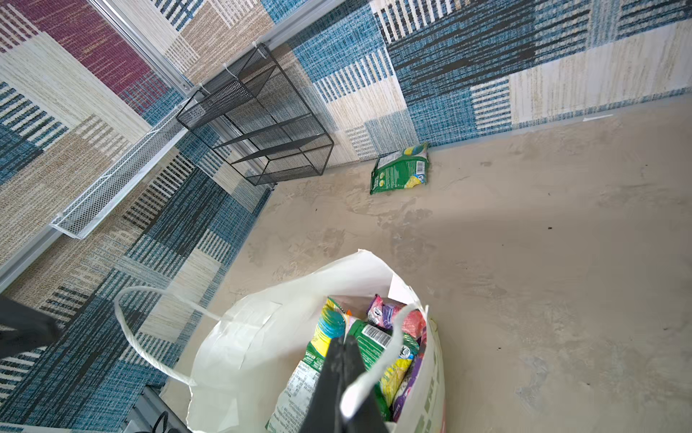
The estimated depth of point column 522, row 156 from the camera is 48.7 centimetres.
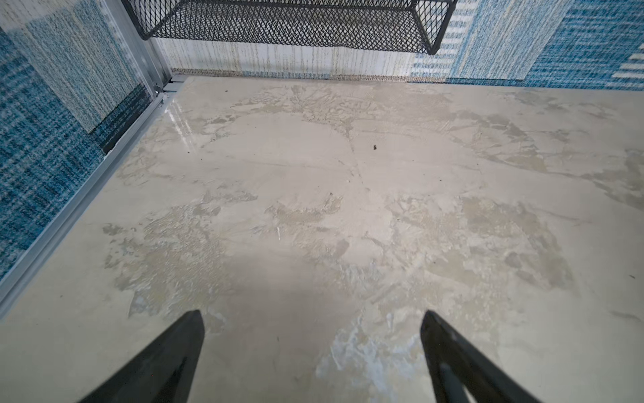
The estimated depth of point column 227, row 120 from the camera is 29.9 centimetres.
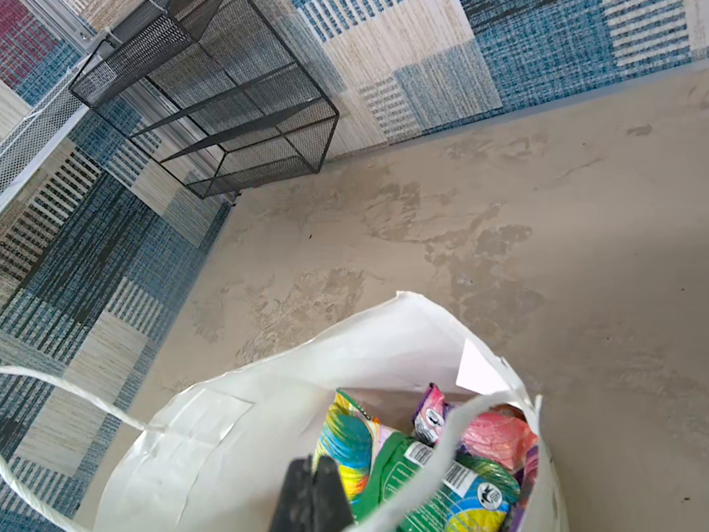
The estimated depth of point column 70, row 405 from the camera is 76.6 centimetres.
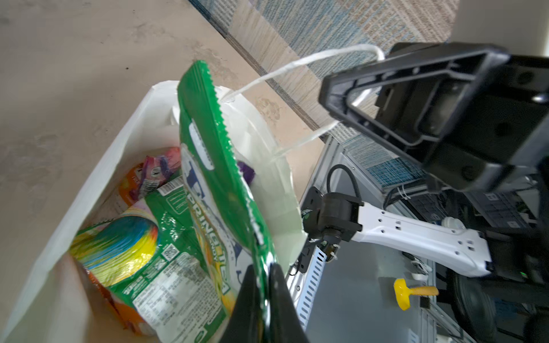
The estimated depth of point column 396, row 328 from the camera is 51.5 centimetres.
